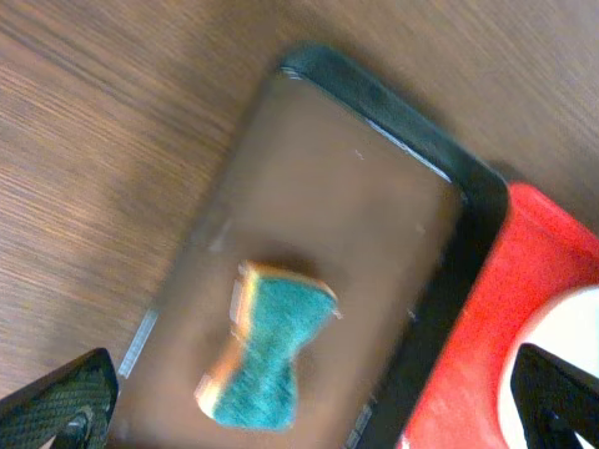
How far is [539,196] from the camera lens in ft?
1.04

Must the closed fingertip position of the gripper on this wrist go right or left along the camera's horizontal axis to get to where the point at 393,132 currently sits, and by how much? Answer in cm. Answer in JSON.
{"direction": "right", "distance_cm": 5.9}

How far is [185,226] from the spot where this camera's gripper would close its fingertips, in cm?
16.1

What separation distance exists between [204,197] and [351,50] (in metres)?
0.13

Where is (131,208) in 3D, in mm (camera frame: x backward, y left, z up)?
(-226, 92, 9)

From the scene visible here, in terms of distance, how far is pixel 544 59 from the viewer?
1.036 feet

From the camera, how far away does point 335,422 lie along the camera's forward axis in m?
0.29

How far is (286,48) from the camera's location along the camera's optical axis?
0.24m

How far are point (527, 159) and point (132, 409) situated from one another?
0.34 m

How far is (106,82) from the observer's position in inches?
8.39

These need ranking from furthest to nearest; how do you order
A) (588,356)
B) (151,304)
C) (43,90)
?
(588,356) → (151,304) → (43,90)

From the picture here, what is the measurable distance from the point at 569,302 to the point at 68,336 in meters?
0.40

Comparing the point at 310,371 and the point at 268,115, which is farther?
the point at 310,371

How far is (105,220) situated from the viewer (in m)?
0.22

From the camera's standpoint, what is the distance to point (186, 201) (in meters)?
0.23

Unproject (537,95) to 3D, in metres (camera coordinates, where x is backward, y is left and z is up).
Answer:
(-0.319, -0.193, 0.105)

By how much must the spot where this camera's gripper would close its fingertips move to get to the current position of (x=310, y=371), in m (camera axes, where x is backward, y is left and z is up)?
(-0.182, -0.004, -0.067)

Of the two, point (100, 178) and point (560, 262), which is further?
point (560, 262)

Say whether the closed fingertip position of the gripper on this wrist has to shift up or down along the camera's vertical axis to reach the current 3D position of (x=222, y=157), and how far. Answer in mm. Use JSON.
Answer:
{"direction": "up", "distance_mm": 73}

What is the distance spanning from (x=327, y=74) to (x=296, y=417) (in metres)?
0.23

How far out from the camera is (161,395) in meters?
0.24

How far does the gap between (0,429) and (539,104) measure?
0.38 meters

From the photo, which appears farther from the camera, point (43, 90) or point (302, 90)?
point (302, 90)

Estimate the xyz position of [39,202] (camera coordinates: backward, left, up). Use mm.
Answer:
(-210, 132, 11)

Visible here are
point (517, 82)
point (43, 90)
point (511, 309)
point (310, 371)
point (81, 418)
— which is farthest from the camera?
point (511, 309)

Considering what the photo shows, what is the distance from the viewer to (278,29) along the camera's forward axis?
0.787ft

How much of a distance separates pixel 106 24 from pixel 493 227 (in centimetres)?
26.3
